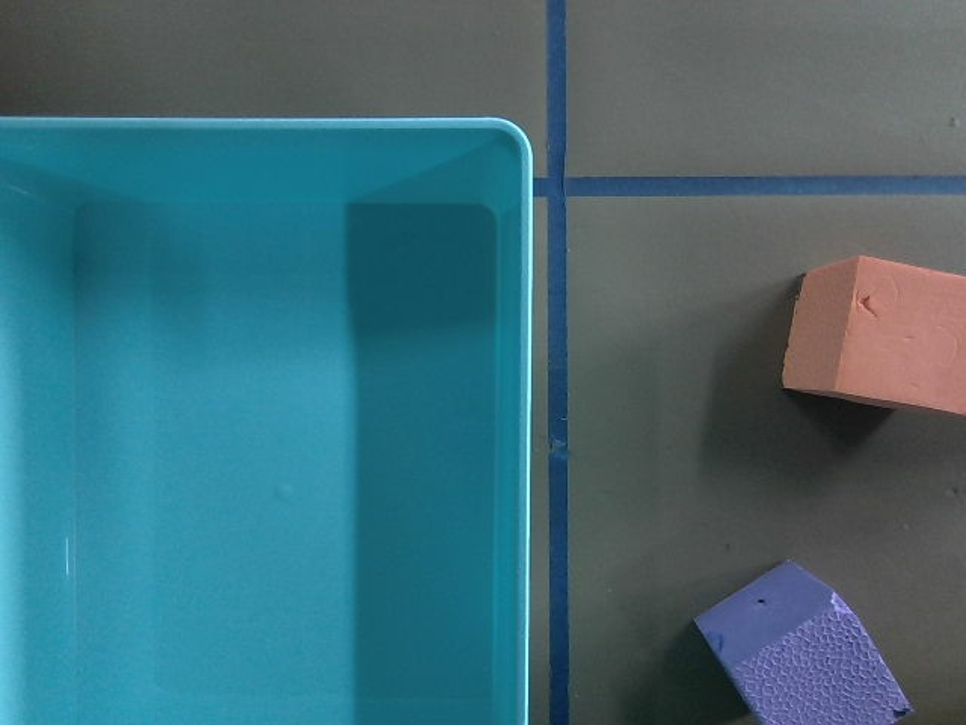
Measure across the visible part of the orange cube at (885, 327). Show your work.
Actual span ≈ 6.3 cm
Endpoints: (871, 404), (898, 263)
Span in pixels = √((898 - 871)² + (404 - 263)²) = 144 px
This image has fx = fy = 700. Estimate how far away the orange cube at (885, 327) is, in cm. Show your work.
Distance from the camera = focal length · actual span / span in pixels = 700 · 6.3 / 144 = 30.6 cm
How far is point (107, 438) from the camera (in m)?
0.365
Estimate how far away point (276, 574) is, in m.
0.366
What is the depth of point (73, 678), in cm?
36.6
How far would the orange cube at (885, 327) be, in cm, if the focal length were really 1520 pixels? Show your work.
Distance from the camera = focal length · actual span / span in pixels = 1520 · 6.3 / 144 = 66.5 cm
